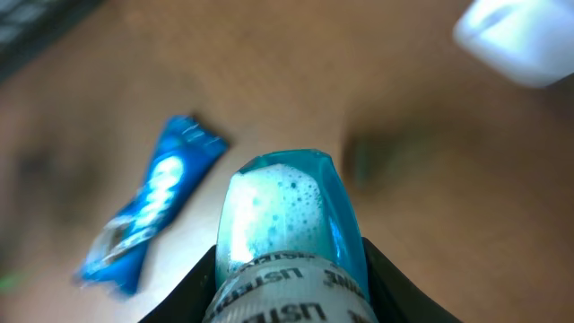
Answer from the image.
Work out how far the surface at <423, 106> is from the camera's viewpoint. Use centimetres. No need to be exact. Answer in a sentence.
It's about 26 centimeters away.
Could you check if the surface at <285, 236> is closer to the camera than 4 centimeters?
Nope
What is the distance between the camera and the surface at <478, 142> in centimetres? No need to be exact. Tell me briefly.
Somewhere near 25 centimeters.
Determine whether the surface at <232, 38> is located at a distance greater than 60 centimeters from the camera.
Nope
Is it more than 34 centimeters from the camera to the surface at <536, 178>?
Nope
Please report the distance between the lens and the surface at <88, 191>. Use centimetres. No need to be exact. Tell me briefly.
32 centimeters or so.
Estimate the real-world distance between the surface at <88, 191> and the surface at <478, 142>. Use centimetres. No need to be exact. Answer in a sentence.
They're about 40 centimeters apart.
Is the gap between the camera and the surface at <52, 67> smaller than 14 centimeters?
Nope
